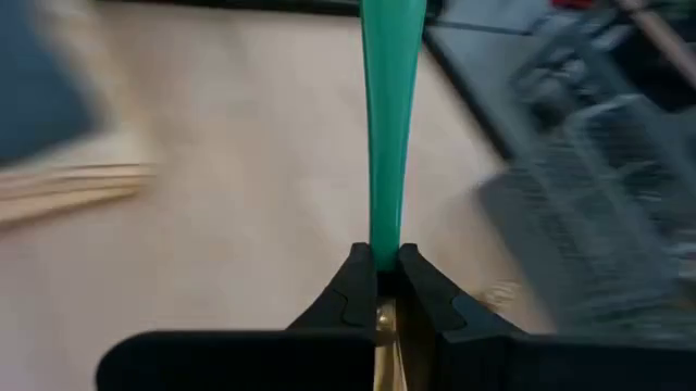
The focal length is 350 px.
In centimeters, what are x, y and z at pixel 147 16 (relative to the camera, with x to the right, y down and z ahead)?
(-18.8, -16.7, 32.2)

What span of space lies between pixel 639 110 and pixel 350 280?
0.40m

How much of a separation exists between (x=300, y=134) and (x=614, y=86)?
8.469ft

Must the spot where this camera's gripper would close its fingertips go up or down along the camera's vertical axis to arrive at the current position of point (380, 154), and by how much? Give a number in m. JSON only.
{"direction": "up", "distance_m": 0.031}

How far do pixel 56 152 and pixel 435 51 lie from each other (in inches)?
18.68

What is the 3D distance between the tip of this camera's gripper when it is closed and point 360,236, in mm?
207

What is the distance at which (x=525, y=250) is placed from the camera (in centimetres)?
36.8

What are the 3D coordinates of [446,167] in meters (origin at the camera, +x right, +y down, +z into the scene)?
(0.116, -0.035, 0.424)

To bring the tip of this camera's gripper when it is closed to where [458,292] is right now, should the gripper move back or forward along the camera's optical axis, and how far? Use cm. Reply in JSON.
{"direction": "back", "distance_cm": 3.7}

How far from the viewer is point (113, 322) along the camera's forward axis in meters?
0.20

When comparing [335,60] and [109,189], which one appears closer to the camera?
[109,189]

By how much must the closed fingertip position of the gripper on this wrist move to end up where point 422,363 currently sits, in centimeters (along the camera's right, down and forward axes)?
(0.4, 1.5, -4.0)

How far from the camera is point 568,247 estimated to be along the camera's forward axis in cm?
33.2

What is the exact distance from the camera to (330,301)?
0.07 meters

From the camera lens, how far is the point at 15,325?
0.605 ft

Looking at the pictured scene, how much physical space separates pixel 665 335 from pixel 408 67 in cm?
33.9

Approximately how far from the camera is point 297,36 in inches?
16.12

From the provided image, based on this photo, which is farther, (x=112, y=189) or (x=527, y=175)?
(x=527, y=175)

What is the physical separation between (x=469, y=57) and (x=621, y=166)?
97.65 inches

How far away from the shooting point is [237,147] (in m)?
0.30

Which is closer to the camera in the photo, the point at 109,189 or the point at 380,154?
the point at 380,154

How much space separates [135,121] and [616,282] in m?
0.42

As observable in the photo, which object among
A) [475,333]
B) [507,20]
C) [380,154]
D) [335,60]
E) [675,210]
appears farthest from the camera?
[507,20]

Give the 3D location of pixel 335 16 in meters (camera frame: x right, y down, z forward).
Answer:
(-0.020, -0.241, 0.466)

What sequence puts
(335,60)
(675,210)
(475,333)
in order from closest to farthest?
1. (475,333)
2. (675,210)
3. (335,60)

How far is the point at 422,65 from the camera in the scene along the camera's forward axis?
0.52 m

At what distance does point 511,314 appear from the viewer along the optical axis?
352 mm
